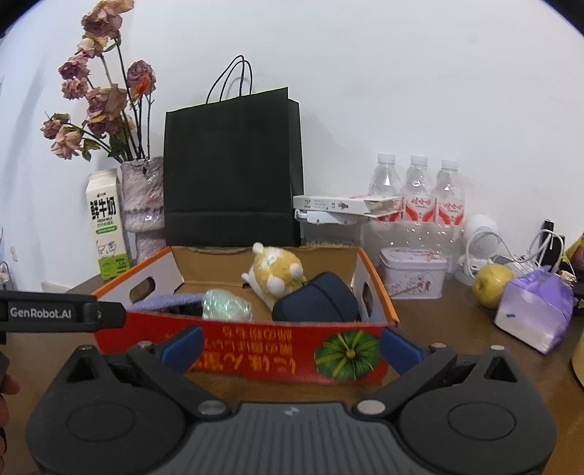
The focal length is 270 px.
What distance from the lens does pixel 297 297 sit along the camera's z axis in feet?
0.898

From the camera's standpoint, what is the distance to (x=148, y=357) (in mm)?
75

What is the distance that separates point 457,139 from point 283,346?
0.490m

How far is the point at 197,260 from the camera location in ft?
1.464

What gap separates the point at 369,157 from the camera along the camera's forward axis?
468 millimetres

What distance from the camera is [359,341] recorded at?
0.210m

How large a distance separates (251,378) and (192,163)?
37.0 cm

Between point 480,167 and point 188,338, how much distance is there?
565 mm

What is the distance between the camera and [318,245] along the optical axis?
437 mm

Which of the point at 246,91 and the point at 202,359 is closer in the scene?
the point at 202,359

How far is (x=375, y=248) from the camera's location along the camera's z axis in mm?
463

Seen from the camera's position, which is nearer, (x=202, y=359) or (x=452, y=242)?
(x=202, y=359)

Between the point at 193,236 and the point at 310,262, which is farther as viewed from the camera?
the point at 193,236

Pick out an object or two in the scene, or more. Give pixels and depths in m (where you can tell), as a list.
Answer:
- pale patterned tin (412, 272): 0.379 m
- yellow-green apple (491, 285): 0.317 m
- dark blue rounded case (318, 301): 0.279 m
- purple packet (535, 316)

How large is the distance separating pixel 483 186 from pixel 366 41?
36.9cm

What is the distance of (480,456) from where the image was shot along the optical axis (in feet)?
0.108

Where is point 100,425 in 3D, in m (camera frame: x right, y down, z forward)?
(-0.042, 0.035, 0.040)

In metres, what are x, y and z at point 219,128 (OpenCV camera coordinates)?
(-0.122, -0.225, 0.403)
